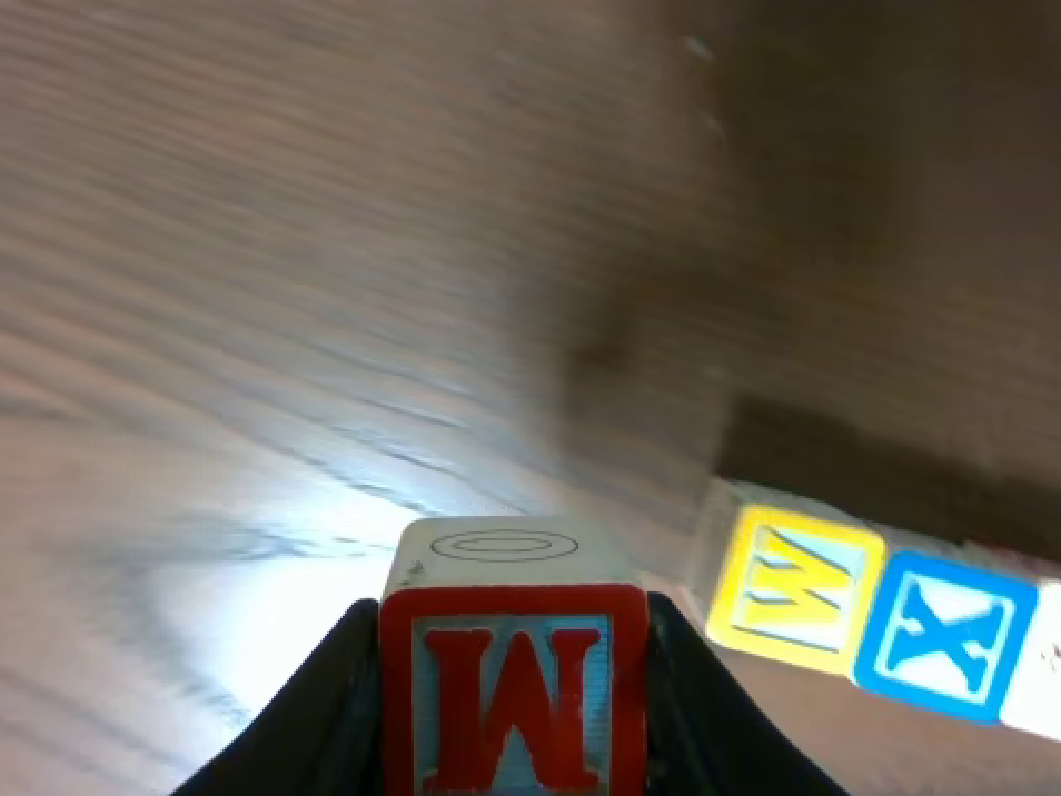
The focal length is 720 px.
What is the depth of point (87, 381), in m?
0.185
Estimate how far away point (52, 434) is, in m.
0.187
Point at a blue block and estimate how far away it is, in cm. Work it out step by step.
Position in the image: (955, 610)
Opposite edges: (874, 614), (1016, 656)
Apparent span = √((1016 − 874)² + (656 − 614)²) = 148 px
Actual span ≈ 2.9 cm
Distance from the camera = focal length × actual span / apparent span = 720 × 2.9 / 148 = 14.1 cm
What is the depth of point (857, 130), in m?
0.168
